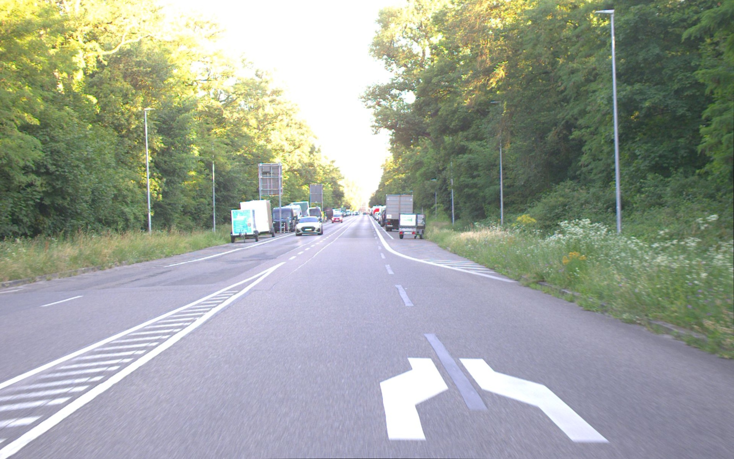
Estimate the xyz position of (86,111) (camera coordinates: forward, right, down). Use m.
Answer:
(66.33, -14.10, -5.69)

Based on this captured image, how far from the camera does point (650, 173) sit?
53.4 m

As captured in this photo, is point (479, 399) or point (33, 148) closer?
point (479, 399)

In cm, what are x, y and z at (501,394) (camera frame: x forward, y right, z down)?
(1168, 122, 150)

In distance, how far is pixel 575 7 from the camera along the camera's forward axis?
68012 millimetres

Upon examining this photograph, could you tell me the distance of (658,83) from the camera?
5178cm

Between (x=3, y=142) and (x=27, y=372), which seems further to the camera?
(x=3, y=142)

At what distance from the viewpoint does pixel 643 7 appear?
51.7 meters

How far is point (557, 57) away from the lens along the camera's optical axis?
69.0 metres

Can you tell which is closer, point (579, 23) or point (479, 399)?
point (479, 399)

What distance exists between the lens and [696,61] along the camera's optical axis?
161 feet

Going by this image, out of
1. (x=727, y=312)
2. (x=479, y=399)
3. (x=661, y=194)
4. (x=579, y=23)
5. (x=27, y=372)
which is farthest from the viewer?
(x=579, y=23)

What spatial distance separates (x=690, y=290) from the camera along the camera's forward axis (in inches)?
698

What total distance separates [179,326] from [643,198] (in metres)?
34.2

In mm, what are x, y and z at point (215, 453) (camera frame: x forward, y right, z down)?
(8693, -988, 1507)

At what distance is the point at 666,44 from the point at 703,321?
34908mm

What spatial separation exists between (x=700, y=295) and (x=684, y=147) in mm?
32688

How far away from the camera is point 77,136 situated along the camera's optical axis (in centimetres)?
5659

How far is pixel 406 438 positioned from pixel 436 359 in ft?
17.1

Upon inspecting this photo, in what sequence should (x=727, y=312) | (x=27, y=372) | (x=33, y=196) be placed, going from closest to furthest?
(x=27, y=372) → (x=727, y=312) → (x=33, y=196)

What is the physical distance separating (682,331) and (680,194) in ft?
95.0

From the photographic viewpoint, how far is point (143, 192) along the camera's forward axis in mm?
74006

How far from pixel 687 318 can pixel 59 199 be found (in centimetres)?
4178
